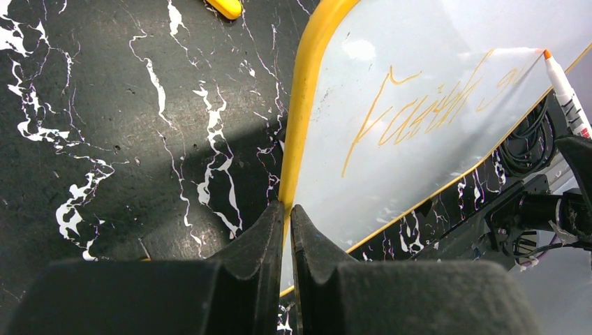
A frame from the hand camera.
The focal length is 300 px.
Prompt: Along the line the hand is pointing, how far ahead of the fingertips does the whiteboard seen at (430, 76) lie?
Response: 31 millimeters

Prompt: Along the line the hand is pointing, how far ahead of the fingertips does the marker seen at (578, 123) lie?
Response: 87 millimeters

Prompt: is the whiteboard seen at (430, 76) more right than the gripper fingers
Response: yes

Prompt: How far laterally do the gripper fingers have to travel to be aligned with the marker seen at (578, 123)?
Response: 217 millimeters to the right

